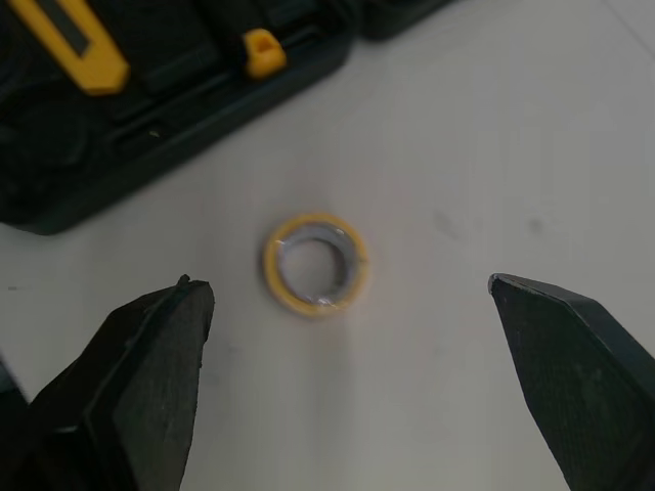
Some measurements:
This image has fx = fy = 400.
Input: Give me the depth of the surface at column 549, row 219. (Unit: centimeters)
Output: Approx. 20.3 cm
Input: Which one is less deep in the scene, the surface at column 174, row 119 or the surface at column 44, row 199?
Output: The surface at column 44, row 199
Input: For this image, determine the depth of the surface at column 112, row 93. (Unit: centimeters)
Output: Approx. 17.9 cm
